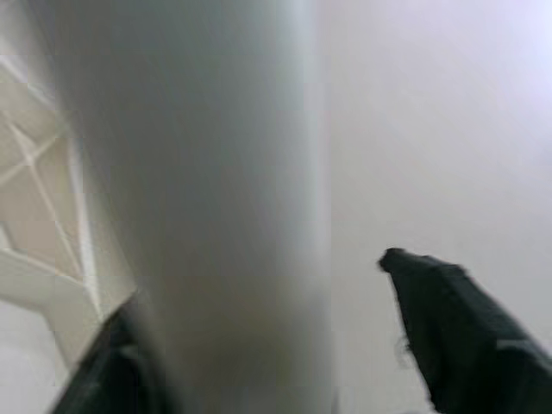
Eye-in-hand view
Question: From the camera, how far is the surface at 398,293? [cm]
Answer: Roughly 8.8 centimeters.

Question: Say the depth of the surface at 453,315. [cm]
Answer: I'd estimate 7.1 centimeters.

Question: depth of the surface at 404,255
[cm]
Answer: Somewhere near 9.0 centimeters.

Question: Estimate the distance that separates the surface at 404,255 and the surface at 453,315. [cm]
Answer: About 2.1 centimeters apart.

